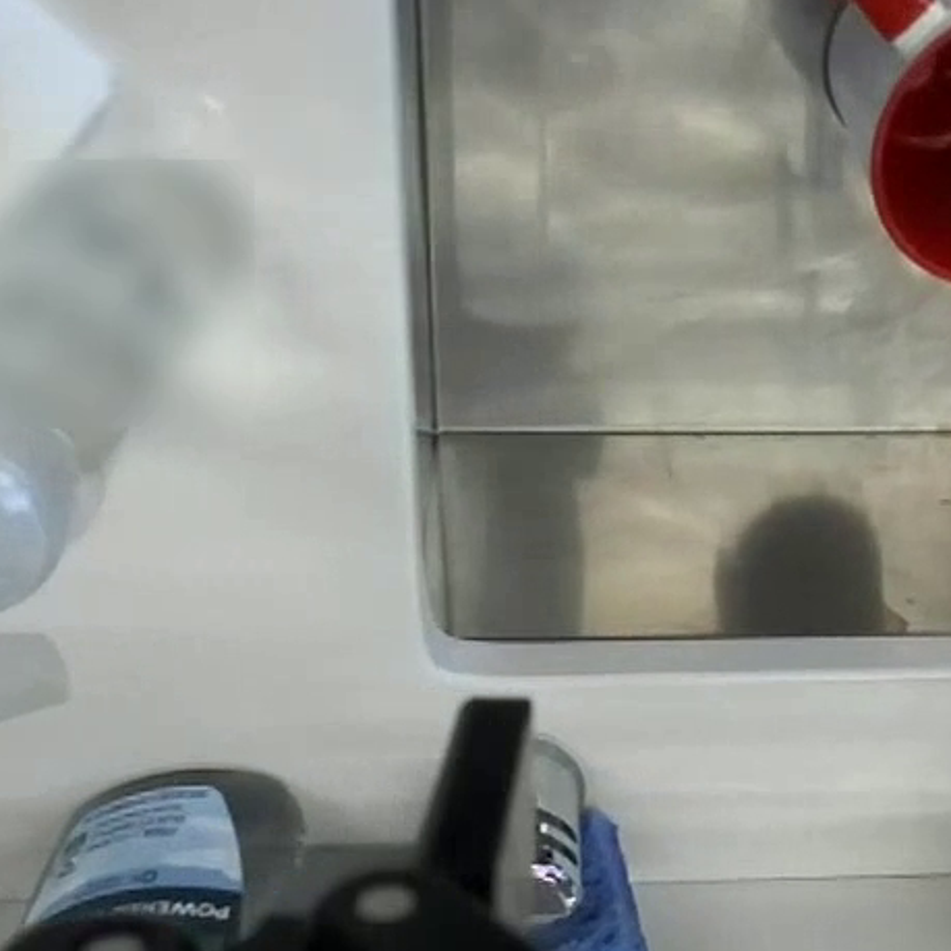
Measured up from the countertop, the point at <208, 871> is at 49 mm.
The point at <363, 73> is 0 mm above the countertop.
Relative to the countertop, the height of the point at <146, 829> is 31 mm.
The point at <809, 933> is 23 mm above the countertop.
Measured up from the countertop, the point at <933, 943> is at 31 mm.
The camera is 380 mm above the countertop.
